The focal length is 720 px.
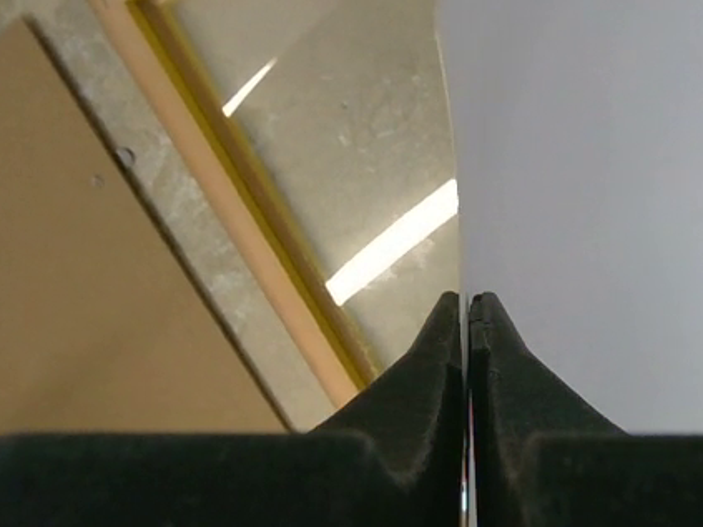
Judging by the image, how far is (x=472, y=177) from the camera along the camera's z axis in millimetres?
279

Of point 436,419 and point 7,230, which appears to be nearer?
point 436,419

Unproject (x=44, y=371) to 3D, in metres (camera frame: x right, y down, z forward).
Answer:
(-0.152, 0.054, 0.397)

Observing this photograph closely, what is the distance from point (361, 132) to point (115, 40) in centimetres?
10.3

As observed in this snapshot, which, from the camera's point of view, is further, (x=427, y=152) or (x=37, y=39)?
(x=37, y=39)

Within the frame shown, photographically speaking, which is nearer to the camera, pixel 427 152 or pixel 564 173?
pixel 564 173

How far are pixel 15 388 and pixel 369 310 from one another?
204mm

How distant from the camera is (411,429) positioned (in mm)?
80

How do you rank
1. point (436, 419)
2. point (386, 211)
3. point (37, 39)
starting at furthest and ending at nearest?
point (37, 39), point (386, 211), point (436, 419)

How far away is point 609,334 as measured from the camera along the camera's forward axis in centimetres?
27.7

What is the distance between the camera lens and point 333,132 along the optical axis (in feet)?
0.984

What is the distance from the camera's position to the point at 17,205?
36.9 centimetres

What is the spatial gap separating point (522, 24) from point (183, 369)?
8.86 inches

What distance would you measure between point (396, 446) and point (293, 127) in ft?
0.802

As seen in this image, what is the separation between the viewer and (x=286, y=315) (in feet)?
1.029

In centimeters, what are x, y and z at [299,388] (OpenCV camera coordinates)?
(-2.2, 5.8, 34.7)

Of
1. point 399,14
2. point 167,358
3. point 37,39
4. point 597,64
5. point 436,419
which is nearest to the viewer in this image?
point 436,419

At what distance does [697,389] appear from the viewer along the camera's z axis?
272 millimetres

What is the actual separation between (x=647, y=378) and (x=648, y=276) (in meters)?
0.043

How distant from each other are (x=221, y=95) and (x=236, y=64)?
0.050 feet

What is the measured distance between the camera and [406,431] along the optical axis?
0.080m

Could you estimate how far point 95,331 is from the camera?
376 mm

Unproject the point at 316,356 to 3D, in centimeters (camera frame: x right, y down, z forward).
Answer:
(-1.3, 3.9, 31.6)
